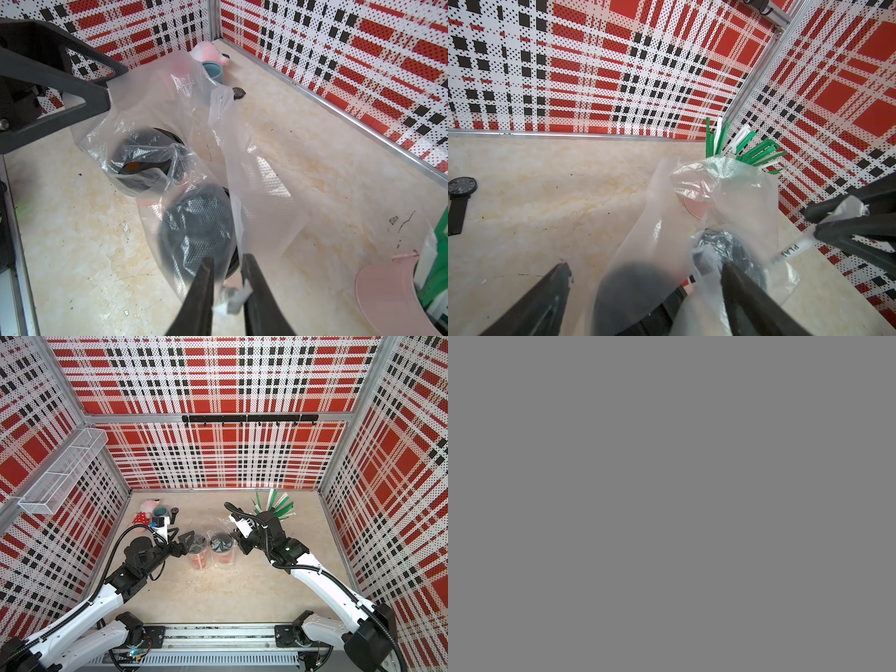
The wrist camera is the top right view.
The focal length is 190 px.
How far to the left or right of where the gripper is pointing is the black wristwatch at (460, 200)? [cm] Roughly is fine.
32 centimetres to the left or so.
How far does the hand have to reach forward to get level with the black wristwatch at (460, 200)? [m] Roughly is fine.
The black wristwatch at (460, 200) is 0.20 metres ahead.
